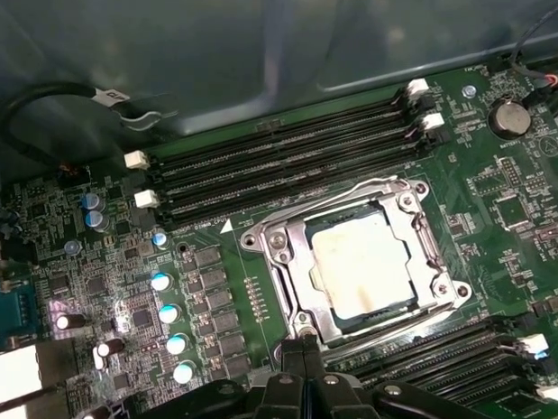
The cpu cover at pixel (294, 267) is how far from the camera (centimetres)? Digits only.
16.9
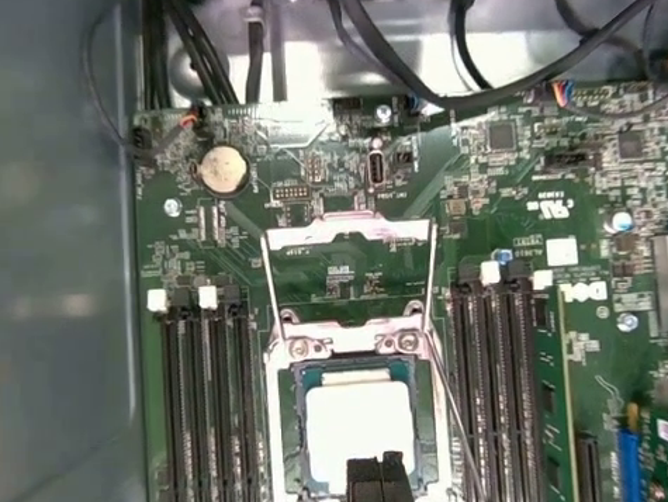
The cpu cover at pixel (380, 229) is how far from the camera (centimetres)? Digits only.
24.2
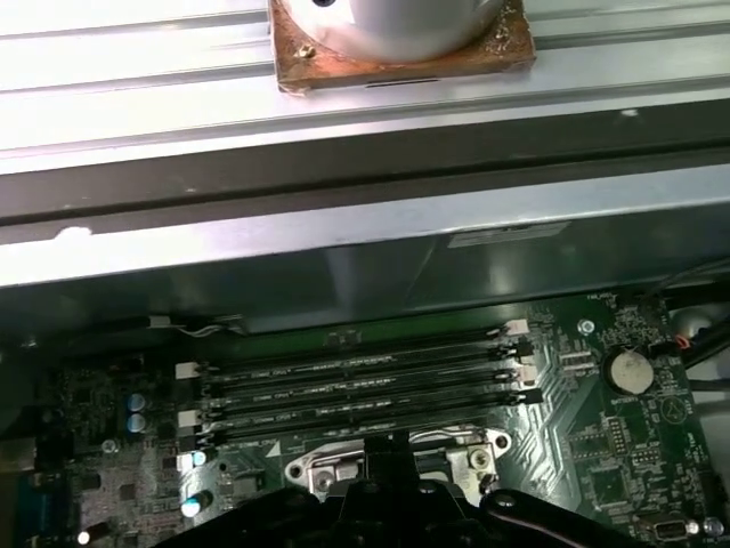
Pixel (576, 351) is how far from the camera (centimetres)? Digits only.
21.7
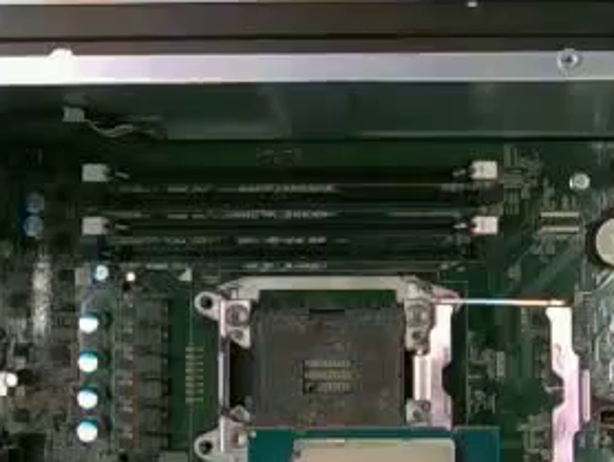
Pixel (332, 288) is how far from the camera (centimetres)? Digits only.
34.1
